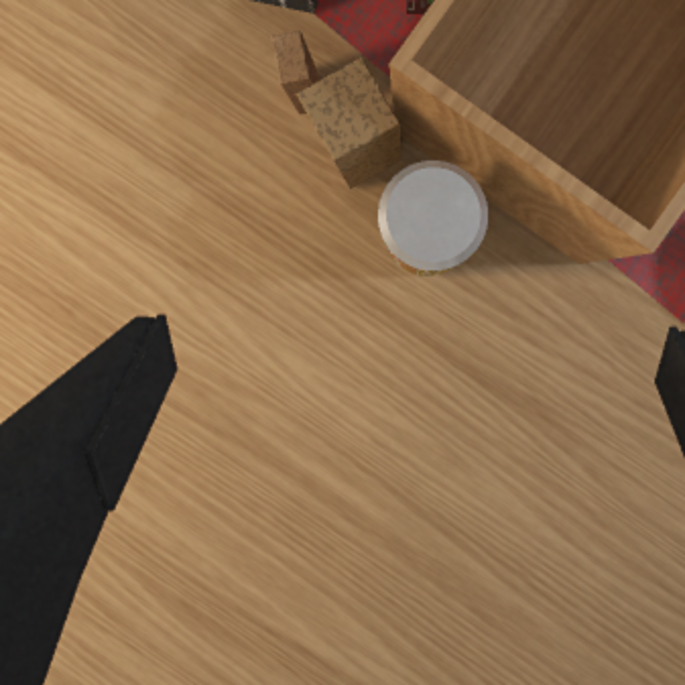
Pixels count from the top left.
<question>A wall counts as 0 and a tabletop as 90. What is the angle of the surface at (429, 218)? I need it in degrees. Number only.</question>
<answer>90</answer>
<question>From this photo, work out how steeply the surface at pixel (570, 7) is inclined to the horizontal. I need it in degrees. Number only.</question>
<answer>0</answer>
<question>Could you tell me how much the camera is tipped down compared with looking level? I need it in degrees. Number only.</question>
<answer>83</answer>
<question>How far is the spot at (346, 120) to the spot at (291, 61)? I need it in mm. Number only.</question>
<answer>62</answer>
